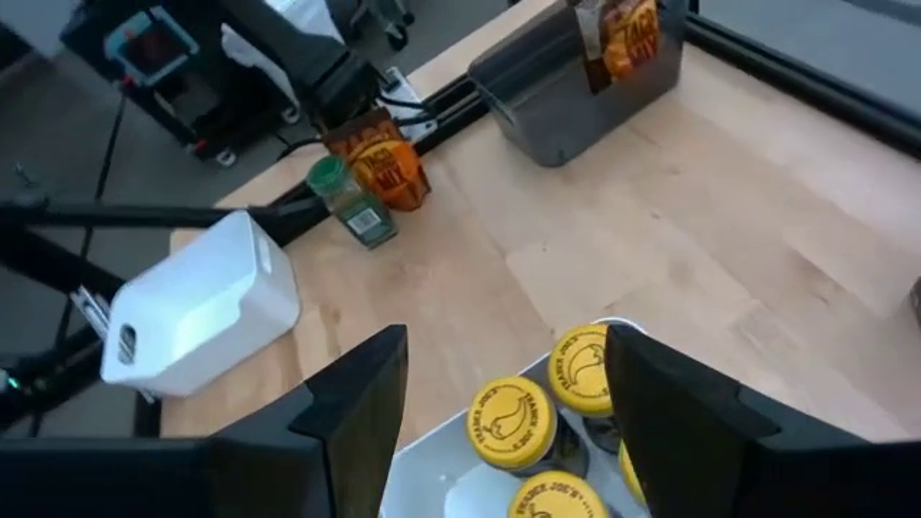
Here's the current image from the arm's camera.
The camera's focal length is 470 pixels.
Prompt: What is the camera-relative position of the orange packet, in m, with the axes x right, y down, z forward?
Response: (0.152, -0.210, 0.427)

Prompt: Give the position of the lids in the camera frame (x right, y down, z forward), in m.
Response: (0.026, 0.086, 0.249)

